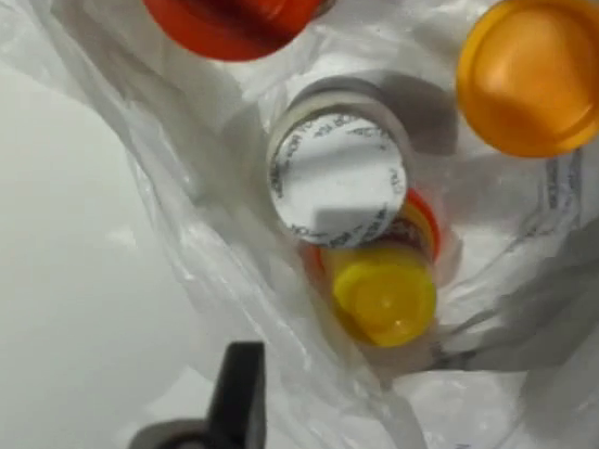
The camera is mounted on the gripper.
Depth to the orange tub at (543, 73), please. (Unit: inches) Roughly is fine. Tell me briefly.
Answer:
Close to 10 inches.
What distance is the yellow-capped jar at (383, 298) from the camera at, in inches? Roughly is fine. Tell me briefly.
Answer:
Around 11 inches.
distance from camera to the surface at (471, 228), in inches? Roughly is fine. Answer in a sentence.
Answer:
Its depth is about 13 inches.
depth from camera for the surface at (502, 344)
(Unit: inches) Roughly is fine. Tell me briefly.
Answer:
13 inches.
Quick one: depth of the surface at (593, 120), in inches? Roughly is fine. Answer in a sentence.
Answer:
I'd say 10 inches.
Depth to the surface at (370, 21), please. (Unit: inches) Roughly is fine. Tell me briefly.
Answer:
Maybe 11 inches.
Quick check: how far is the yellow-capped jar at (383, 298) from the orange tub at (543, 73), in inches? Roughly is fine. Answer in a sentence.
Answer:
I'd say 4 inches.
